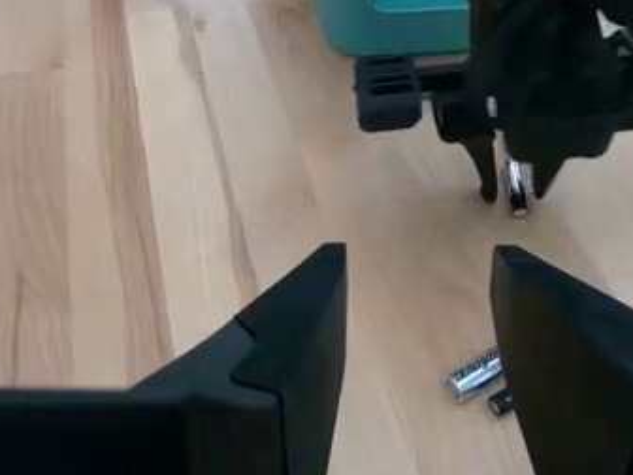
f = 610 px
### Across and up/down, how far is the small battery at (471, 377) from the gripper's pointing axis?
Right by 39 mm, down by 145 mm.

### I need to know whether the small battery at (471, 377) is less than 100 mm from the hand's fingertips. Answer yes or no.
No.

